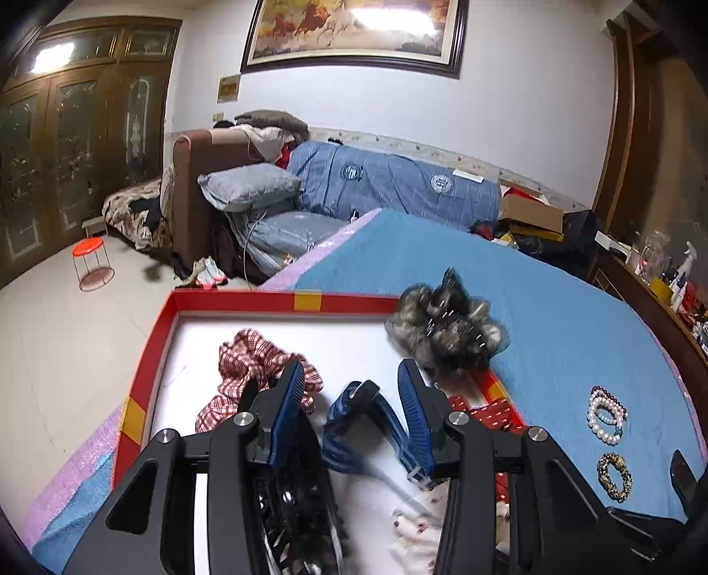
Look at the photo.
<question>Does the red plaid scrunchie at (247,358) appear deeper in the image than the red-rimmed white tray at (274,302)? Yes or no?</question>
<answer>no</answer>
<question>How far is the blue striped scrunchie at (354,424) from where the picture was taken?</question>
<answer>Close to 17 centimetres.</answer>
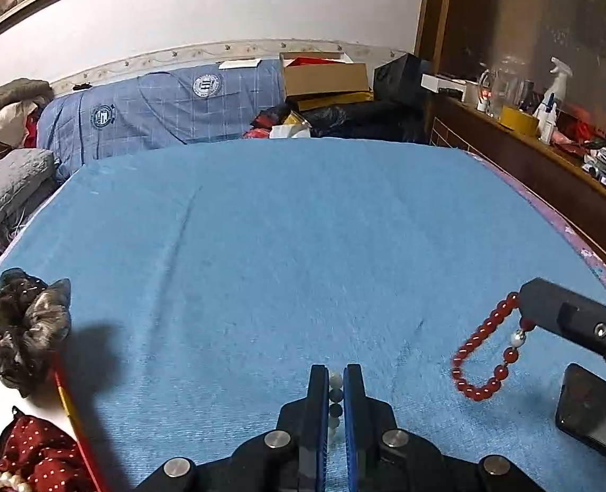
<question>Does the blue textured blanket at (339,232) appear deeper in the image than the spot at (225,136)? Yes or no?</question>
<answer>no</answer>
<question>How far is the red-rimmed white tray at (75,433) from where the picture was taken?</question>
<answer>Close to 14 centimetres.</answer>
